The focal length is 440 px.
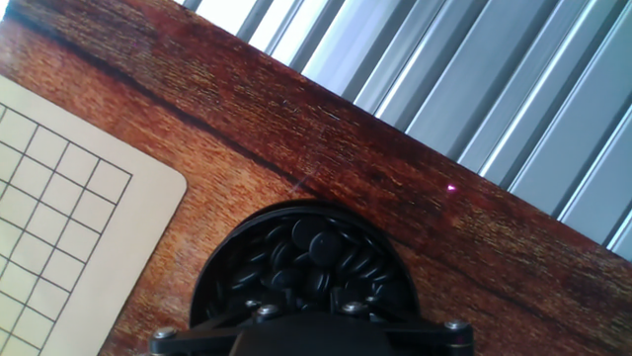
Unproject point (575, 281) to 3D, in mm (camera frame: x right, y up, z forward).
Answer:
(172, -72, 301)

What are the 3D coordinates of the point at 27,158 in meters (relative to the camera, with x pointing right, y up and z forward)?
(-0.195, 0.010, 0.299)

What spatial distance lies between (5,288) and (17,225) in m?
0.044

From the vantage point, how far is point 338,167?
0.298m

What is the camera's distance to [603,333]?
0.991 ft

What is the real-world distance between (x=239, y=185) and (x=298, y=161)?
0.043 metres

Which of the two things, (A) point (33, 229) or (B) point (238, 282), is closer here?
(B) point (238, 282)

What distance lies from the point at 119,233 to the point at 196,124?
90mm

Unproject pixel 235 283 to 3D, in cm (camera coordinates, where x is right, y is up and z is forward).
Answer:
(-4.8, -6.3, 25.8)

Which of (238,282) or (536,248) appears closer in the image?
(238,282)

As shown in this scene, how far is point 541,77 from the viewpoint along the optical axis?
29.6 centimetres

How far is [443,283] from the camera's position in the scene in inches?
11.86

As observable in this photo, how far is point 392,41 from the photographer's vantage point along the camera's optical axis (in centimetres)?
29.6

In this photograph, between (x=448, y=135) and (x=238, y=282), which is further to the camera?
(x=448, y=135)

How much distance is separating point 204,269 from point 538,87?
241 mm

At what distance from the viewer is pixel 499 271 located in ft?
0.987

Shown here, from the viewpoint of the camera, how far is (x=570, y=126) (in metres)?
0.297

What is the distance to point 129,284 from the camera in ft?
0.990

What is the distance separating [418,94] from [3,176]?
282 mm

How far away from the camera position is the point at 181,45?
0.296 meters

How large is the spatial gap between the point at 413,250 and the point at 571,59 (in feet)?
0.536
